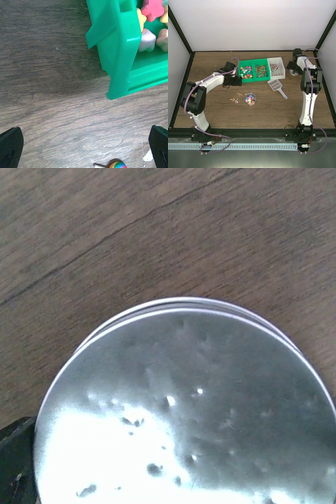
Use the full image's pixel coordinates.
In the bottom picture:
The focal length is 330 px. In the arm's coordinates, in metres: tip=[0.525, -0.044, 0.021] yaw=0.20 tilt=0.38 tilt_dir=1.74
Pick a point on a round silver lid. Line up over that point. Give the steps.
Round silver lid: pixel (186, 394)
Going straight down, the gripper lands at: (186, 437)
Error right in the image ≈ -0.001 m
Error up in the image ≈ 0.016 m
Image right, in the arm's axes = (cos(yaw), sin(yaw)) = (cos(0.20), sin(0.20)) = (0.980, 0.199)
Image up, in the arm's axes = (-sin(yaw), cos(yaw)) = (-0.199, 0.980)
Move = error right × image right + error up × image up = -0.001 × (0.980, 0.199) + 0.016 × (-0.199, 0.980) = (-0.004, 0.015) m
Goal = tip + move = (0.525, -0.044) + (-0.004, 0.015) = (0.521, -0.029) m
Distance to move = √((-0.004)² + 0.015²) = 0.016 m
Lined up before the move (within 0.02 m)? 0.016 < 0.02, so yes
